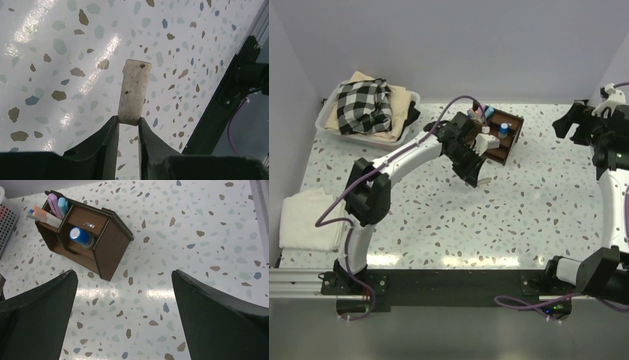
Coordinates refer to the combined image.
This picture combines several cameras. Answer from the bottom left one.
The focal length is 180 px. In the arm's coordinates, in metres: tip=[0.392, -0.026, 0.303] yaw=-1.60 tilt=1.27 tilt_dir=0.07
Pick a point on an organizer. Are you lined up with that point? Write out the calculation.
Organizer: at (108, 247)
Spot straight below the gripper: (164, 305)
Error right in the picture ≈ -0.099 m
Error up in the picture ≈ 0.116 m
Picture right, in the arm's axes = (cos(yaw), sin(yaw)) = (cos(-1.60), sin(-1.60)) = (-0.029, -1.000)
Picture up, in the arm's axes = (-sin(yaw), cos(yaw)) = (1.000, -0.029)
Move = error right * picture right + error up * picture up = -0.099 * (-0.029, -1.000) + 0.116 * (1.000, -0.029) = (0.119, 0.096) m
Goal = tip + move = (0.392, -0.026) + (0.119, 0.096) = (0.511, 0.070) m
Length of the move = sqrt(0.119^2 + 0.096^2) = 0.153 m
Lined up (within 0.02 m)? 0.153 >= 0.02, so no
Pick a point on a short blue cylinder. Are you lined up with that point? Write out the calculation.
Short blue cylinder: at (81, 236)
Spot straight below the gripper: (164, 305)
Error right in the picture ≈ -0.134 m
Error up in the picture ≈ 0.119 m
Picture right, in the arm's axes = (cos(yaw), sin(yaw)) = (cos(-1.60), sin(-1.60)) = (-0.029, -1.000)
Picture up, in the arm's axes = (-sin(yaw), cos(yaw)) = (1.000, -0.029)
Move = error right * picture right + error up * picture up = -0.134 * (-0.029, -1.000) + 0.119 * (1.000, -0.029) = (0.123, 0.131) m
Goal = tip + move = (0.392, -0.026) + (0.123, 0.131) = (0.515, 0.105) m
Length of the move = sqrt(0.123^2 + 0.131^2) = 0.180 m
Lined up (within 0.02 m)? 0.180 >= 0.02, so no
